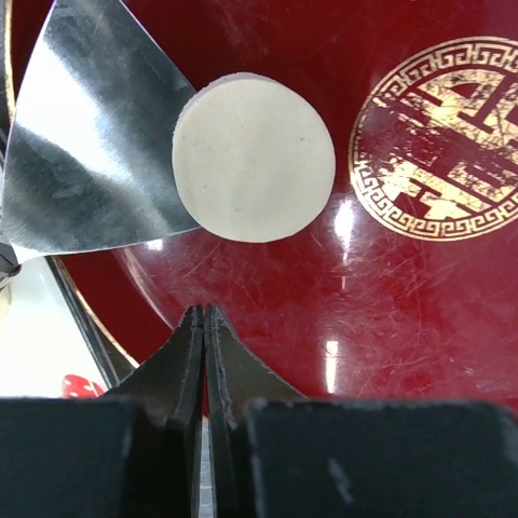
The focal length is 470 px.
Which is farther away in this picture, the red plate or the dough seen at column 254, row 153? Format: JSON

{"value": "red plate"}

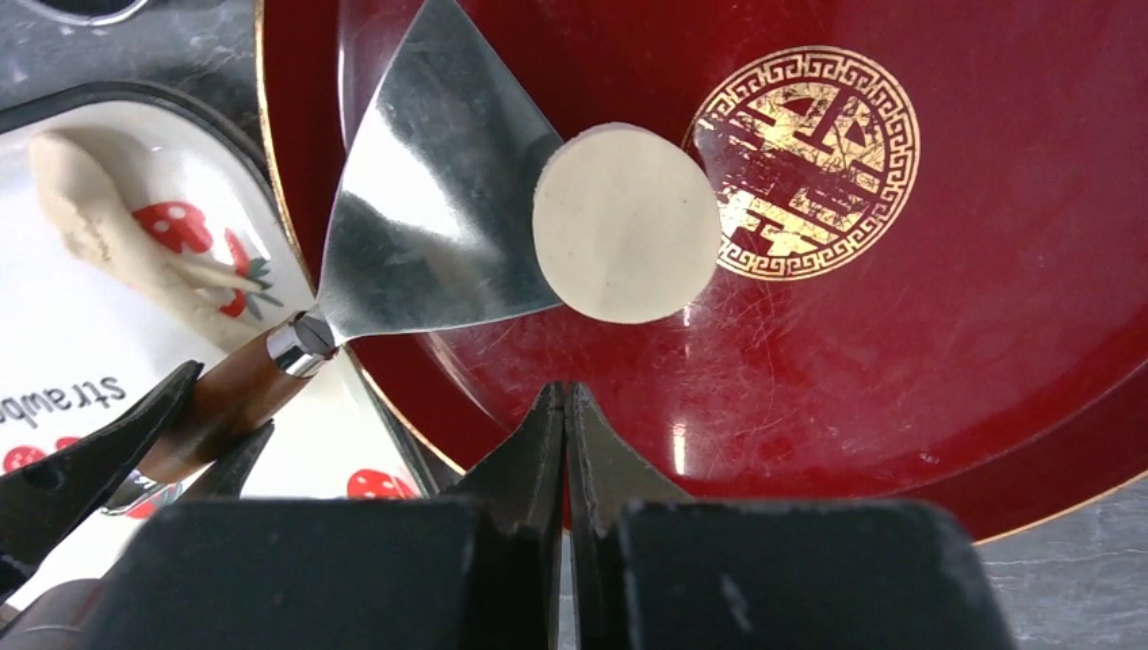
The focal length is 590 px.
Which is farther away in this picture, the red plate or the strawberry-print tray? Format: JSON

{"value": "strawberry-print tray"}

